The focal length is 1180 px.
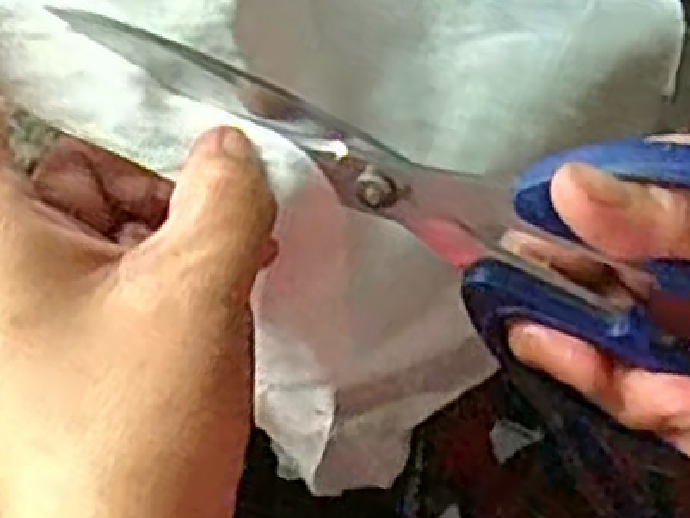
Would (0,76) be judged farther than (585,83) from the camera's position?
No

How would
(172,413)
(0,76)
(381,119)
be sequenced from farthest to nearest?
(381,119), (0,76), (172,413)

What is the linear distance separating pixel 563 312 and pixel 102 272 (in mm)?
113

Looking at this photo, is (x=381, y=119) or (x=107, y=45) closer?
(x=107, y=45)

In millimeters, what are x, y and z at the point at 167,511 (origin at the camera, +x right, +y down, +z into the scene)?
(-32, 46, 218)

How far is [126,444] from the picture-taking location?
0.217 meters

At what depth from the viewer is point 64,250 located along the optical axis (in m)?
0.230

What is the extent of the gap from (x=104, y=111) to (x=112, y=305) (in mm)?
62

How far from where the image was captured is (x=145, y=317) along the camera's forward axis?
0.226 m

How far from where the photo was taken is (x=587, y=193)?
0.236 metres

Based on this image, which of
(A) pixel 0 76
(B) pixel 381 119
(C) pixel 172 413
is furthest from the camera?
(B) pixel 381 119

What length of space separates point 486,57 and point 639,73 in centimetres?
6.0

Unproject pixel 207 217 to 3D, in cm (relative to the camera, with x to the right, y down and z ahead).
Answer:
(-2.7, -0.8, 23.6)

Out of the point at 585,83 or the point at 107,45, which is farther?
the point at 585,83

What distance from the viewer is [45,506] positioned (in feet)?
0.707

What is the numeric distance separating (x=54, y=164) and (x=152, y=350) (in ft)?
0.235

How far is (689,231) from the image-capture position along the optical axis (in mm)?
246

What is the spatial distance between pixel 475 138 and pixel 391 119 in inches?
1.19

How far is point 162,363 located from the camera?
0.223 metres

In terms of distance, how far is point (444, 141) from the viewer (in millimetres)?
364

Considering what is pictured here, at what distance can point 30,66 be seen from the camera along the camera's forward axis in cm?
26.9

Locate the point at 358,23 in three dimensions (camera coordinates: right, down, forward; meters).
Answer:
(0.004, -0.071, 0.356)
